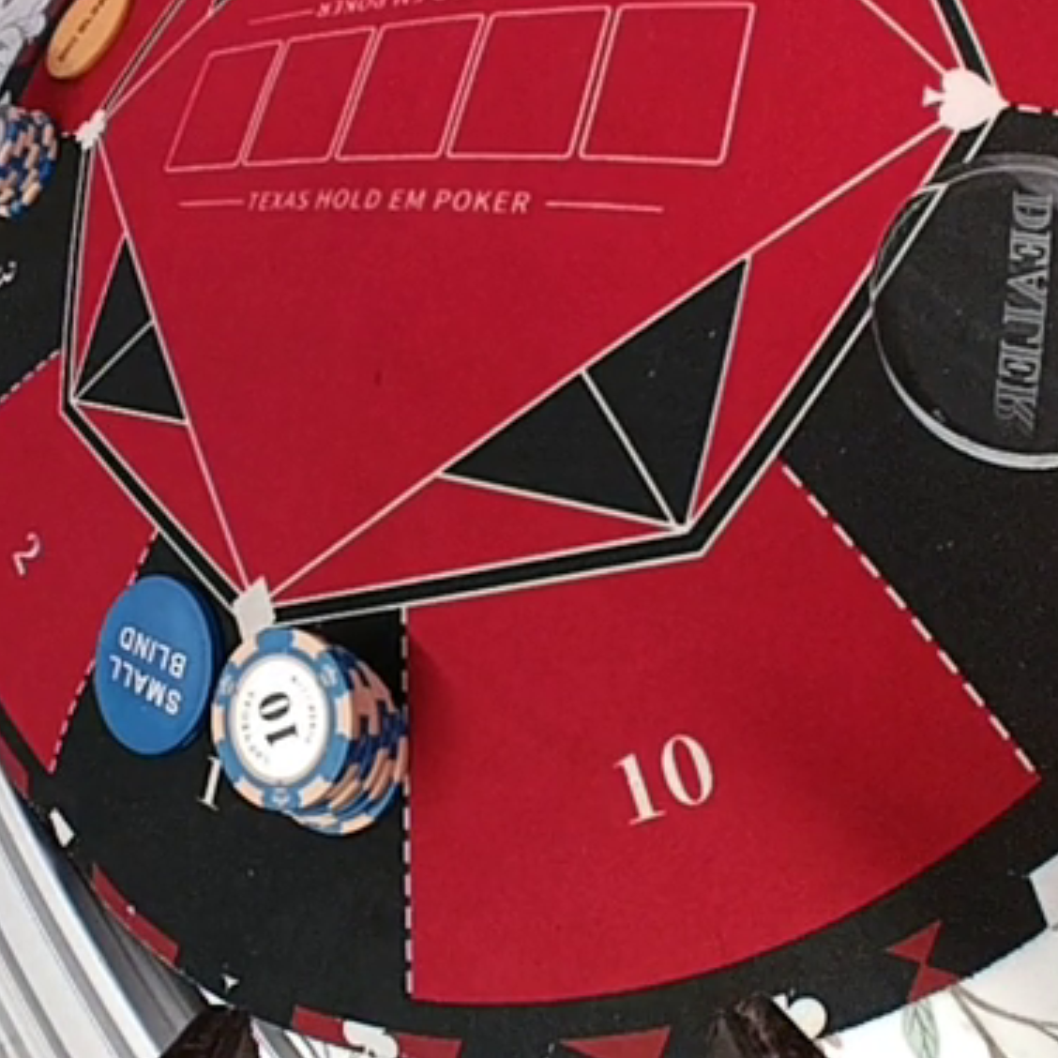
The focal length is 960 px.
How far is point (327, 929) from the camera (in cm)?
21.1
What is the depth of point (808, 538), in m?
0.17
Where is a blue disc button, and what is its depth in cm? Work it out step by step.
Location: (158, 645)
Edge pixels: (144, 751), (166, 578)
Apparent span = √((166 - 144)² + (751 - 578)²) = 174 px
True span ≈ 4.7 cm
Distance from the camera = focal length × true span / apparent span = 960 × 4.7 / 174 = 25.9 cm
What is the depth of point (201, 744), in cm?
23.8
